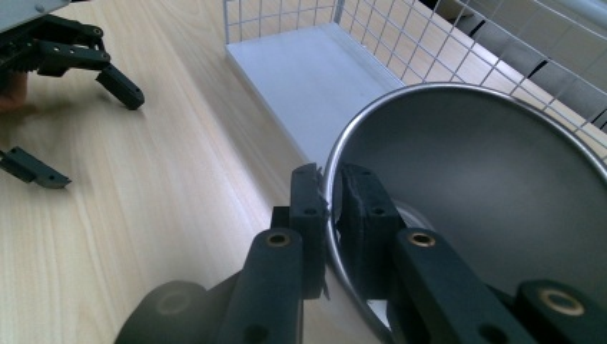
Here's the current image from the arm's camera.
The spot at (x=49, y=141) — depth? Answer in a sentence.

The depth at the spot at (x=49, y=141) is 0.262 meters.

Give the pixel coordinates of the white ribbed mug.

No white ribbed mug in view, so I can't say.

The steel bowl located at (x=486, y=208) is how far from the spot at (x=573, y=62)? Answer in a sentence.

The Euclidean distance from the spot at (x=573, y=62) to the steel bowl located at (x=486, y=208) measures 1.656 meters.

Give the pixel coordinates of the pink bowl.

This photo doesn't show any pink bowl.

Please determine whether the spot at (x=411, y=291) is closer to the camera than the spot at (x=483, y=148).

yes

